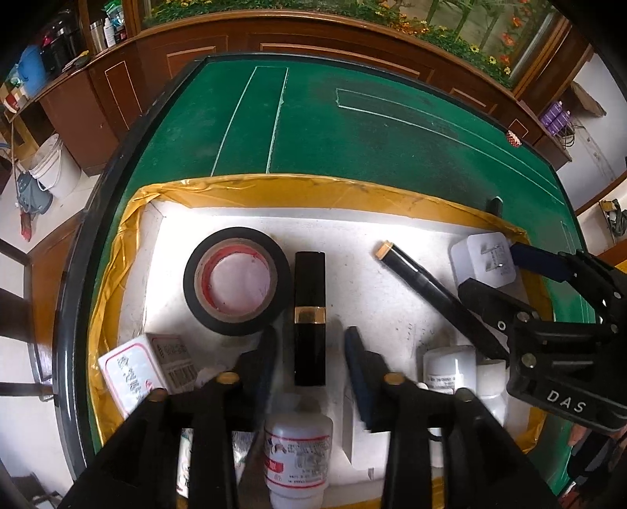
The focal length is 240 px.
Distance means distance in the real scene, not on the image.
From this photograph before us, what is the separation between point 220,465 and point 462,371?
12.6 centimetres

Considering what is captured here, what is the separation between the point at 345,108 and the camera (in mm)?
224

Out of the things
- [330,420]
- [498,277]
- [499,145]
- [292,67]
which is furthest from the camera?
[499,145]

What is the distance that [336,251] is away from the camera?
0.147m

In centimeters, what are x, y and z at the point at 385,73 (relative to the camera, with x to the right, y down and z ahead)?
(11.8, -30.9, 27.0)

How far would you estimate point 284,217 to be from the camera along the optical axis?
0.146 metres

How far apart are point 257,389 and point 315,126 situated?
8.79 inches

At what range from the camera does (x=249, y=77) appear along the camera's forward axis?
22.8 centimetres

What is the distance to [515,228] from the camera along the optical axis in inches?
5.41

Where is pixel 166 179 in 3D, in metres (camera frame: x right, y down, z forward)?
(-0.119, -0.075, 0.163)

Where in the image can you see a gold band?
(310, 313)

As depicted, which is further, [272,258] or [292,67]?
[292,67]

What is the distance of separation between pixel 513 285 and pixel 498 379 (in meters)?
0.085

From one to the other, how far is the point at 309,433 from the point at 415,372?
0.081m

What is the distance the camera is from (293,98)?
0.218 metres

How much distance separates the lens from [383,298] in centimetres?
14.4

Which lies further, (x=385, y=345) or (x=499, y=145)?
(x=499, y=145)

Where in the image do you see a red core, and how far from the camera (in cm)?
(236, 280), 13.6 cm

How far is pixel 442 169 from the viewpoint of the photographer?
214 mm
